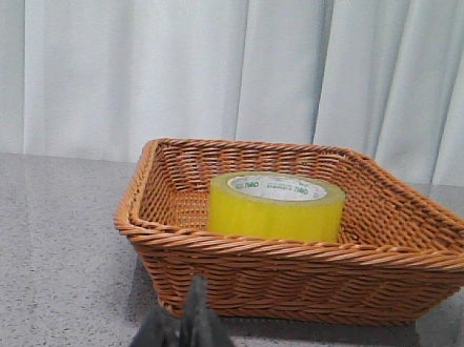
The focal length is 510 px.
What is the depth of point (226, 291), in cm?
32.5
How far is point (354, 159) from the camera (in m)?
0.567
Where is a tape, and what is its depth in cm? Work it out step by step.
Position in the image: (254, 204)
Endpoints: (210, 199), (341, 211)
Size in the image = √((341 − 210)² + (211 − 199)²) = 132 px
True size ≈ 10.2 cm
Distance = focal length × true size / size in the image = 510 × 10.2 / 132 = 39.4 cm
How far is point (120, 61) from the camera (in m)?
0.738
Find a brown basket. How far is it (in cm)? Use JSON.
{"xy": [406, 252], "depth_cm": 29.9}
